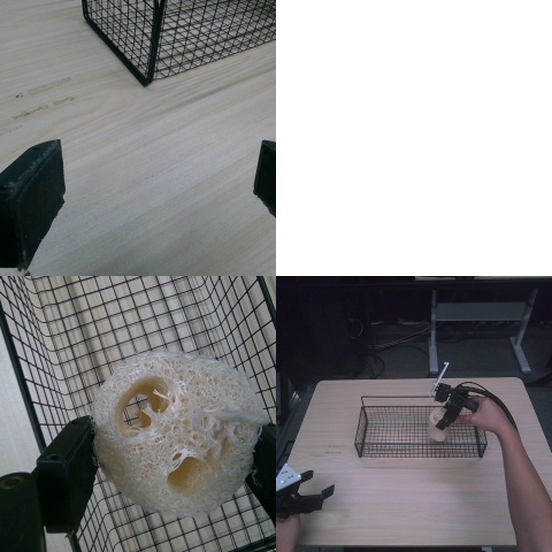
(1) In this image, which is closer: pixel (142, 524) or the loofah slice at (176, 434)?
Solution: the loofah slice at (176, 434)
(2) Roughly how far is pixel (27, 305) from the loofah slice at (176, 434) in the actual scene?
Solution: 20.0 cm
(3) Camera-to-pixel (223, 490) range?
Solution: 7.9 cm
